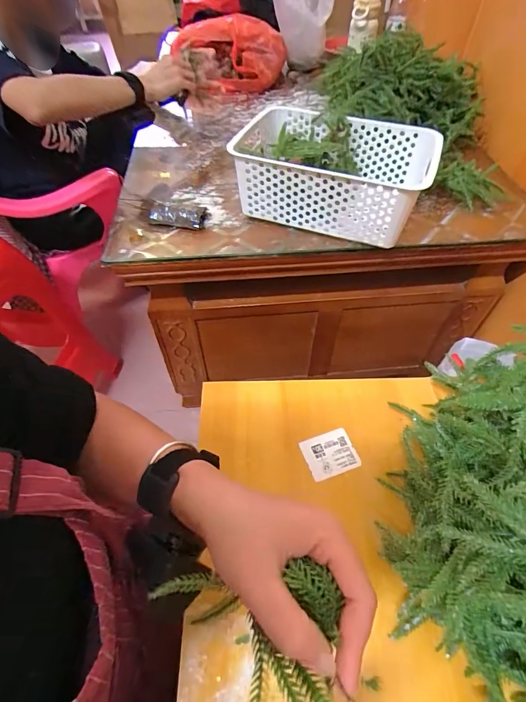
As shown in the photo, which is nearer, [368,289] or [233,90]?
[368,289]

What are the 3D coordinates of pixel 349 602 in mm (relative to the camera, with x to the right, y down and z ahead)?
(43, 125, 180)

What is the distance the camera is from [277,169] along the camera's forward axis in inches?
21.76

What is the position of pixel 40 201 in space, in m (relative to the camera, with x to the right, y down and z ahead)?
(-0.486, -0.327, 0.793)

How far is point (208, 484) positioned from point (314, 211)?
0.492 meters

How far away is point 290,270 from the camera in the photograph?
0.641 metres

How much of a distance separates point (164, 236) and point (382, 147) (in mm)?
423

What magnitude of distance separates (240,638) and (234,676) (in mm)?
25

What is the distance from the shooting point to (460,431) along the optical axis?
13.66 inches

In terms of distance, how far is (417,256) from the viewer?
2.095 feet

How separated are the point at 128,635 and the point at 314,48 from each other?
1.435 m

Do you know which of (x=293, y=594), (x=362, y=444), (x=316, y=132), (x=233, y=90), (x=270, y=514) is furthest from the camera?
(x=233, y=90)

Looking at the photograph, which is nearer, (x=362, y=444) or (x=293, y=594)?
(x=293, y=594)

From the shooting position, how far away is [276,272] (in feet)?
2.113

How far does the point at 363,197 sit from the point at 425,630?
521 mm

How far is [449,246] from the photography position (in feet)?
2.043

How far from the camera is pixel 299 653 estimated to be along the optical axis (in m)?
0.172

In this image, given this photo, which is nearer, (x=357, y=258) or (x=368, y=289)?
(x=357, y=258)

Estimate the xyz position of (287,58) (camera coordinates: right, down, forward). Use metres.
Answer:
(0.082, -0.993, 1.236)

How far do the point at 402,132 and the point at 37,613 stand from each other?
2.603 ft

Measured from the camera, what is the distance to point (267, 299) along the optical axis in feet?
2.378

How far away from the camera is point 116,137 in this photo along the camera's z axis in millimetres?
984

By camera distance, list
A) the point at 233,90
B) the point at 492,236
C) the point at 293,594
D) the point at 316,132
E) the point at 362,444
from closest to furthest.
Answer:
the point at 293,594
the point at 362,444
the point at 492,236
the point at 316,132
the point at 233,90
